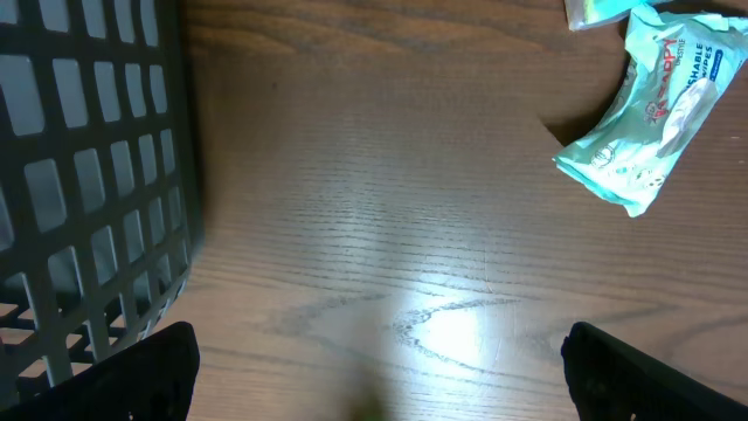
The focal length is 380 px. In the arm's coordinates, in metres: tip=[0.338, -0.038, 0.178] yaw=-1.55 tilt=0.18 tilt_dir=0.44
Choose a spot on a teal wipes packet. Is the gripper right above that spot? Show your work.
Teal wipes packet: pixel (686, 48)
Where the gripper would land: (395, 182)
Error right in the picture ≈ 0.152 m
Error up in the picture ≈ 0.086 m
Picture right, in the arm's axes = (cos(yaw), sin(yaw)) = (cos(-1.55), sin(-1.55)) = (0.021, -1.000)
Picture up, in the arm's axes = (-sin(yaw), cos(yaw)) = (1.000, 0.021)
Move = error right × picture right + error up × picture up = 0.152 × (0.021, -1.000) + 0.086 × (1.000, 0.021) = (0.089, -0.150) m
New position = tip + move = (0.338, -0.038) + (0.089, -0.150) = (0.427, -0.188) m
Distance to move = √(0.089² + (-0.150)²) = 0.174 m
Lined up (within 0.02 m)? 0.174 ≥ 0.02, so no
